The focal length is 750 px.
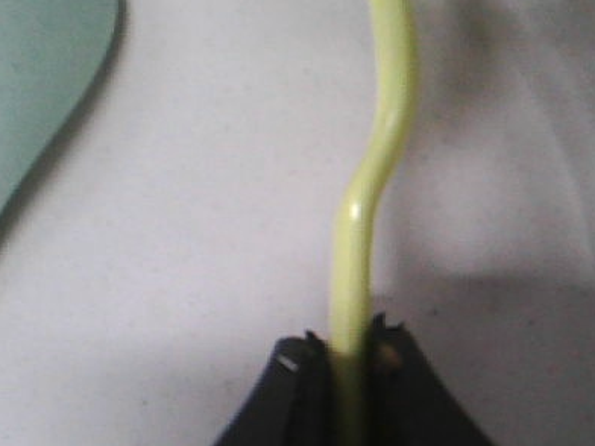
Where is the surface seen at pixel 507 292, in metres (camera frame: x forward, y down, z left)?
(0.139, 0.013, -0.039)

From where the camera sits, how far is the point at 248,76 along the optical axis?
0.481 feet

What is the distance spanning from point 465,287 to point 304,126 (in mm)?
44

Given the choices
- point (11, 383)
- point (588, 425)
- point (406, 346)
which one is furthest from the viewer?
point (11, 383)

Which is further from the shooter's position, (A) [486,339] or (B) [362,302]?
(A) [486,339]

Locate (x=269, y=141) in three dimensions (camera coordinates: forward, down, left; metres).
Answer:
(0.146, -0.016, 0.005)

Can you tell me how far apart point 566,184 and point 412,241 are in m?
0.03

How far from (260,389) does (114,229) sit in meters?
0.07

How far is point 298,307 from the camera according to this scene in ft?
0.48

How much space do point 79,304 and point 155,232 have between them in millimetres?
21

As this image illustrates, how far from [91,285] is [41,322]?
0.01 metres

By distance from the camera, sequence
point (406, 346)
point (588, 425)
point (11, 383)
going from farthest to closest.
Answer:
point (11, 383), point (588, 425), point (406, 346)

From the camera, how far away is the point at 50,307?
15.5 centimetres

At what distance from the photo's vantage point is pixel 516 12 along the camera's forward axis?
0.14 metres

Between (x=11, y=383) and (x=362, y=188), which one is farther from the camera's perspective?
(x=11, y=383)

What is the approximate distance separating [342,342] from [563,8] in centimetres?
7.5

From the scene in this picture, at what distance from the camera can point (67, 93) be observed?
145 millimetres

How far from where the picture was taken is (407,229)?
0.14 meters

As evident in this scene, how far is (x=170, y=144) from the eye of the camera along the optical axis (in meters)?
0.15

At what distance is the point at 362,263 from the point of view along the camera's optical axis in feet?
0.40

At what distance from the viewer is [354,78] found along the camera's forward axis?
142 mm

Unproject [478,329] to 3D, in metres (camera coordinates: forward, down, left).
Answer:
(0.140, 0.020, -0.034)

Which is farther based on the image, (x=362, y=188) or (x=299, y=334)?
(x=299, y=334)
